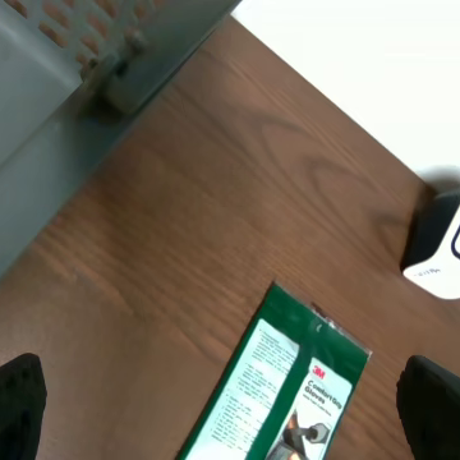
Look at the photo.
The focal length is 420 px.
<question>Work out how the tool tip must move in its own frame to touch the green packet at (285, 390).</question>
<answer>6.0 centimetres right, 24.6 centimetres down and 22.5 centimetres forward.</answer>
